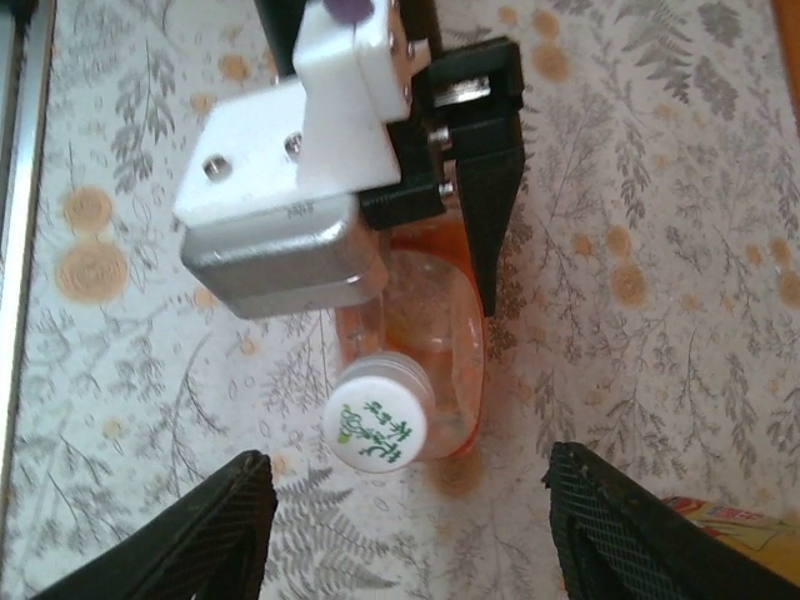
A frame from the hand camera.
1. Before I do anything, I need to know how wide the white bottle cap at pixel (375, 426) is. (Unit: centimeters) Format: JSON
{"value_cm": 2.7}
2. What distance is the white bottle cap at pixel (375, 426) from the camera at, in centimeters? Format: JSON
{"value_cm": 13.1}
